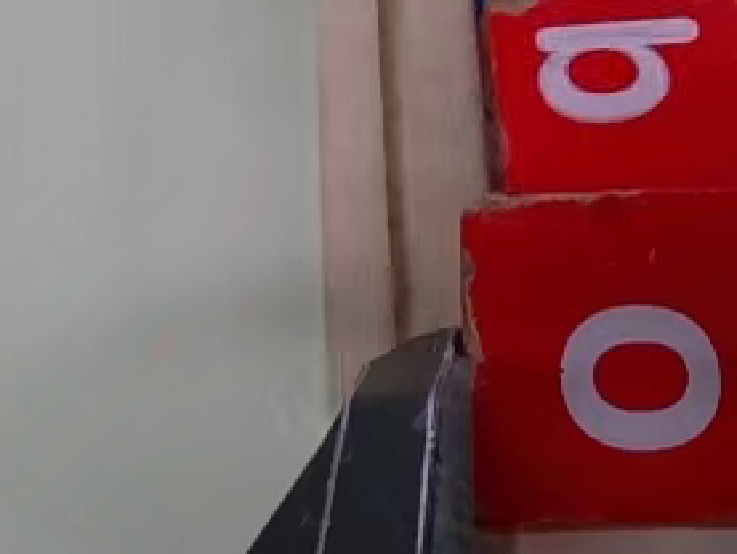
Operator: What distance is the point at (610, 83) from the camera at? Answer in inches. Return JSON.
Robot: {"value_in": 4.4}
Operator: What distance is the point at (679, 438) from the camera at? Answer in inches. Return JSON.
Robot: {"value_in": 3.5}
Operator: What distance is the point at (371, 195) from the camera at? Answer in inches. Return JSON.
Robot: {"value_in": 4.7}
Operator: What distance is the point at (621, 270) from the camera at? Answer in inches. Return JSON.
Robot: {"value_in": 3.7}
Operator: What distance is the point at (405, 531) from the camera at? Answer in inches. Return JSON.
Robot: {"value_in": 2.6}
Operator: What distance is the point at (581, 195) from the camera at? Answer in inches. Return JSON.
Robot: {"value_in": 3.9}
